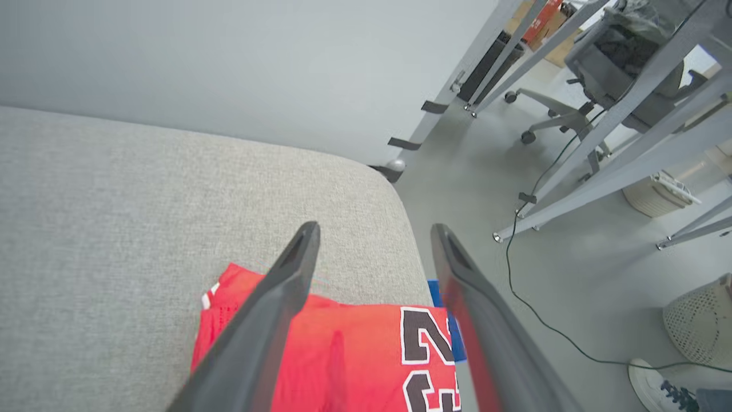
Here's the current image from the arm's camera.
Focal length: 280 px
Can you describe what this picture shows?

A gripper's two dark fingers reach over a grey table holding a red piece of fabric with black-and-white numbers, with a pale wall or panel behind it and a chair, bins and white table legs on the floor to the right.

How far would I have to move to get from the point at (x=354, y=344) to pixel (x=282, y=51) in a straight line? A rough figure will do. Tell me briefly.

Somewhere around 365 mm.

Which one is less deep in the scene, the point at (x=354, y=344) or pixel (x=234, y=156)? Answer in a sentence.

Pretty sure it's the point at (x=354, y=344).

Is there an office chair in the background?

Yes, there is a grey office chair on wheels in the background.

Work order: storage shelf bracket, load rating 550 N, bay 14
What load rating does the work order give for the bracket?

550 N

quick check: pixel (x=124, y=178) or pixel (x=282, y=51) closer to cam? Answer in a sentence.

Pixel (x=124, y=178) is closer to the camera.

